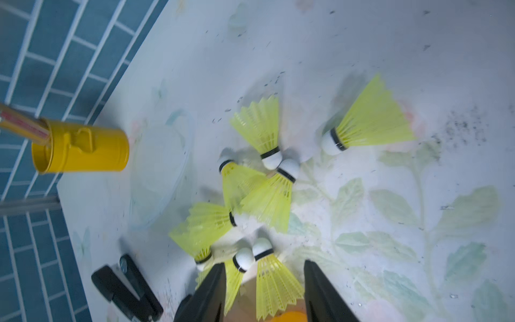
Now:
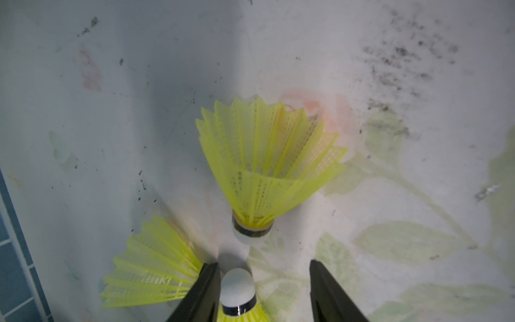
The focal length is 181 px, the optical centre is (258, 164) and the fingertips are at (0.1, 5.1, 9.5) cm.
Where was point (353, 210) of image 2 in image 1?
[383, 176]
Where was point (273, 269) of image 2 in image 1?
[312, 178]
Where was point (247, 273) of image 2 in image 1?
[298, 167]
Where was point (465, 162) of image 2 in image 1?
[450, 189]
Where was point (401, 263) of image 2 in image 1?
[383, 216]
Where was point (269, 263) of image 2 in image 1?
[313, 173]
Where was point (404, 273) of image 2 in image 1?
[380, 222]
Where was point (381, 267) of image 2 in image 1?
[372, 212]
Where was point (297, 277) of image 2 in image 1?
[322, 191]
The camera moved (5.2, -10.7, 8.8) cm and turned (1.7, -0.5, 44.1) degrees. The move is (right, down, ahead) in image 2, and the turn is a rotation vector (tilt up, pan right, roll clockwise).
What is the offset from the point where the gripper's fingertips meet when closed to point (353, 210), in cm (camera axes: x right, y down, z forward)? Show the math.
In image 1: (383, 176)
Lens distortion: small
Without the rotation = (383, 176) rotated by (-1.7, 0.5, -44.1) degrees = (360, 90)
Parallax in y = 90 - 210 = -120 px
Pixels from centre = 90 - 164 = -74 px
Depth = (focal length * move down - pixels from centre * move ahead) / parallax = (181 * (-10.7) - (-74) * 8.8) / (-120) = (-1936.7 - (-651.2)) / (-120) = -1285.5 / (-120) = 10.7 cm
Right of the camera = (x - centre x) * depth / focal length = (353 - 258) * 10.7 / 181 = 5.6 cm
Down from the camera = (y - centre y) * depth / focal length = (210 - 164) * 10.7 / 181 = 2.7 cm
From the fingertips = (right, down, depth) - fingertips = (5.6, 2.7, 10.7) - (0.1, 5.1, 9.5) = (5.5, -2.4, 1.2) cm
Would closing now pinch that exact spot? no
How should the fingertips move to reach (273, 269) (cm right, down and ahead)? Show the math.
In image 1: (312, 178)
Lens distortion: small
Without the rotation = (312, 178) rotated by (-1.7, 0.5, -44.1) degrees = (310, 141)
Parallax in y = 141 - 269 = -128 px
Pixels from centre = 141 - 164 = -23 px
Depth = (focal length * move down - pixels from centre * move ahead) / parallax = (181 * (-10.7) - (-23) * 8.8) / (-128) = (-1936.7 - (-202.4)) / (-128) = -1734.3 / (-128) = 13.5 cm
Right of the camera: about 1.2 cm
Down from the camera: about 7.2 cm
From the fingertips = (right, down, depth) - fingertips = (1.2, 7.2, 13.5) - (0.1, 5.1, 9.5) = (1.1, 2.1, 4.0) cm
Would closing now pinch that exact spot? no
